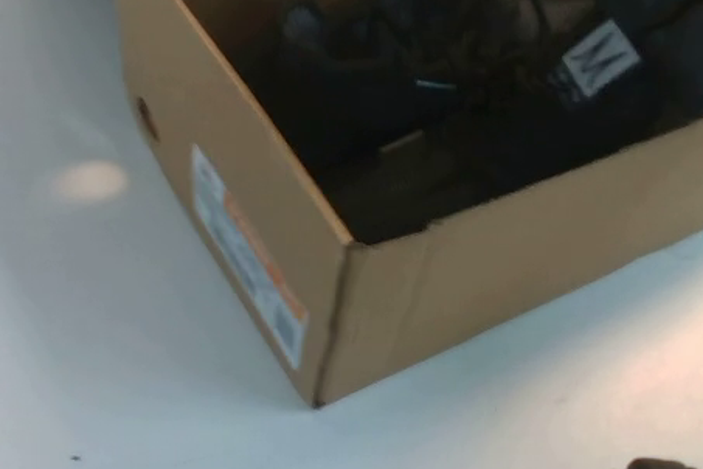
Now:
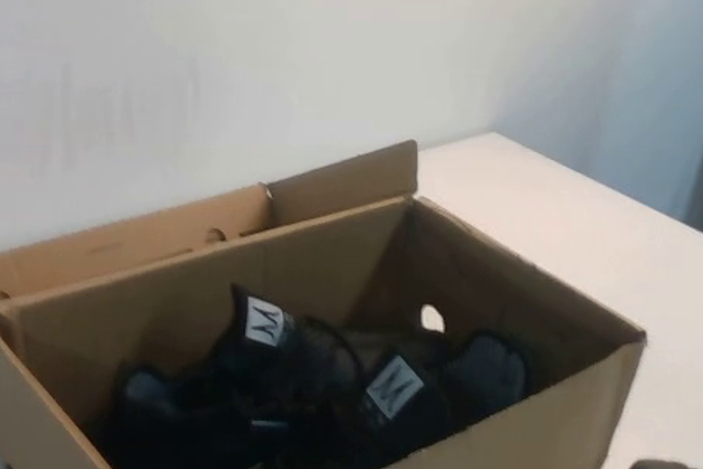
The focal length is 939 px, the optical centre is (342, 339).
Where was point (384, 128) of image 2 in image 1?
out of view
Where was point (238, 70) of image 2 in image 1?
out of view
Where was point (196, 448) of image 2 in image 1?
[351, 105]
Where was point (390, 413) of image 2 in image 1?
[589, 91]
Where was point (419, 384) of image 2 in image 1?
[634, 58]
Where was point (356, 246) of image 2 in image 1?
out of view
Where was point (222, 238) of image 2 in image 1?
out of view
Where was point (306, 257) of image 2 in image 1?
out of view
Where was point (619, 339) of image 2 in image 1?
out of view
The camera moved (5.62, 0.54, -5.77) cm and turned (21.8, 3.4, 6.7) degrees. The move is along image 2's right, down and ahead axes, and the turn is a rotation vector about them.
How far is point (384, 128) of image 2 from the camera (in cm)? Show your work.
In image 1: out of view, so can't triangulate
Depth ≈ 99.8 cm
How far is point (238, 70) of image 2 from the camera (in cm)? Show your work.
In image 1: out of view, so can't triangulate
Depth ≈ 84.4 cm
